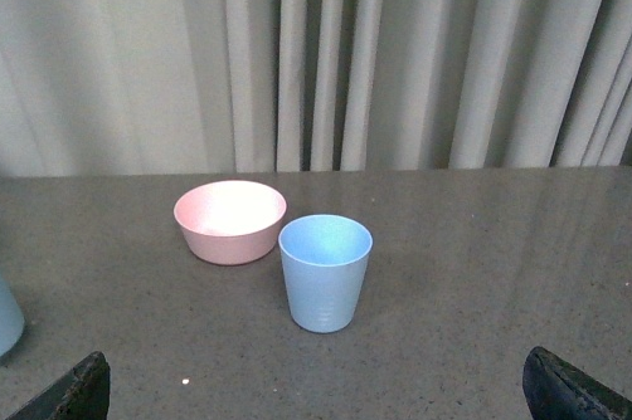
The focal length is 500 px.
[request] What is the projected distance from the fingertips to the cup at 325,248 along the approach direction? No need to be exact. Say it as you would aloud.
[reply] Thirty-two centimetres.
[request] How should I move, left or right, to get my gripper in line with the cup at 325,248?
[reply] Right.
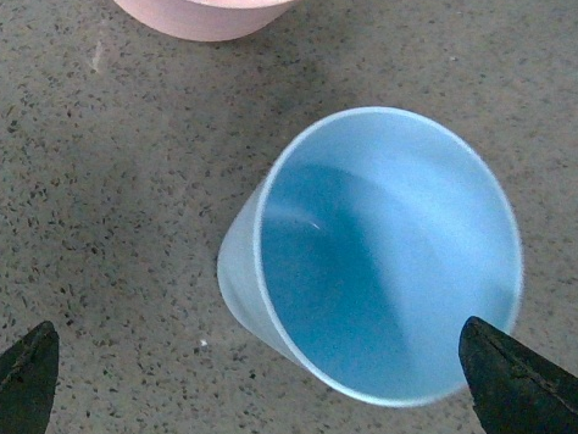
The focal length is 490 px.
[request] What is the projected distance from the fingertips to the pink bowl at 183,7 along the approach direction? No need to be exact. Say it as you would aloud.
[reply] Eleven centimetres.
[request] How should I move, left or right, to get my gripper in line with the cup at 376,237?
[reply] Right.
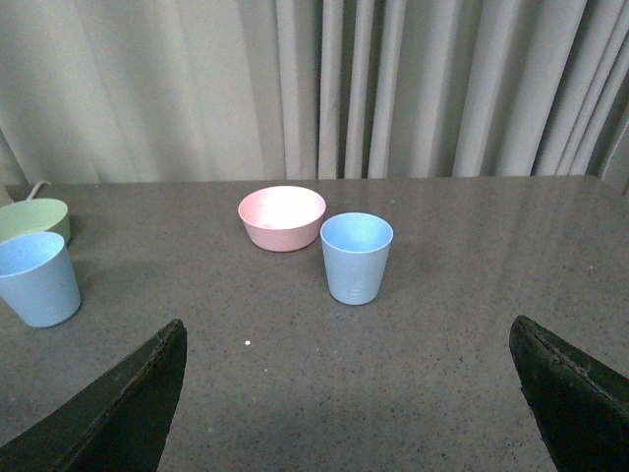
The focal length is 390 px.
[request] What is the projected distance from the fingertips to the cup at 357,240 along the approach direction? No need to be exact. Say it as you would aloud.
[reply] Thirty-two centimetres.
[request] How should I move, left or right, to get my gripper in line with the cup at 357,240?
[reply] Right.
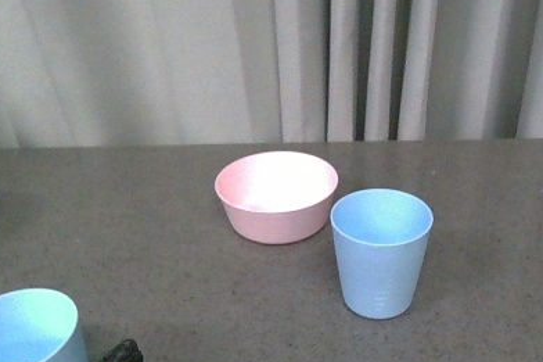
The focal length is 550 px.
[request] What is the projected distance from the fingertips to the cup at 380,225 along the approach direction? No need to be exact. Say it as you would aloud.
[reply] Thirty-two centimetres.
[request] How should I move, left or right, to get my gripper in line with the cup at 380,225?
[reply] Right.
